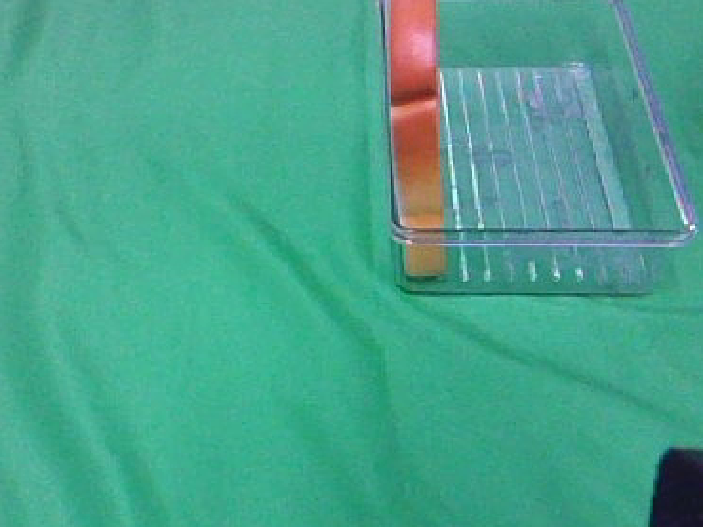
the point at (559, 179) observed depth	514mm
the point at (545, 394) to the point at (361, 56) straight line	253mm
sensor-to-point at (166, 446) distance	401mm
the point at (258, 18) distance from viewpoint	603mm
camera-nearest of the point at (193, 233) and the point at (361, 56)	The point at (193, 233)
